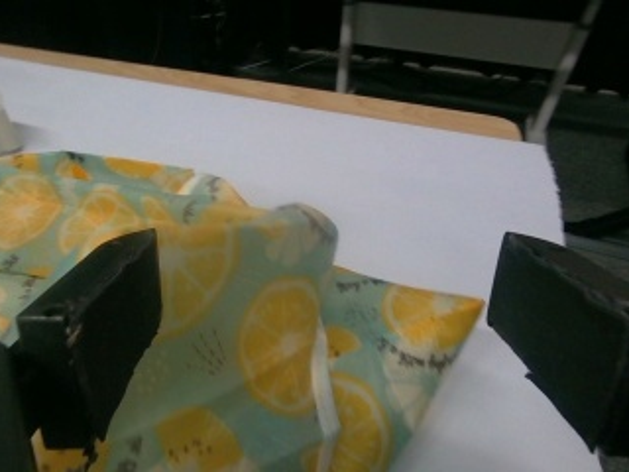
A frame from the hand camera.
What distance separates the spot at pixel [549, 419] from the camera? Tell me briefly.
The camera is 20.2 centimetres from the spot at pixel [549, 419].
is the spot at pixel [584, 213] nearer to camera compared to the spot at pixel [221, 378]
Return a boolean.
false
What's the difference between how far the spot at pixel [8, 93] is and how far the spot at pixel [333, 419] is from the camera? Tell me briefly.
That's about 25.2 centimetres.
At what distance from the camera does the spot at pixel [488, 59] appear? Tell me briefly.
That's 157.7 centimetres.
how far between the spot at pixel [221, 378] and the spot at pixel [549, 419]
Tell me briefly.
15.6 centimetres
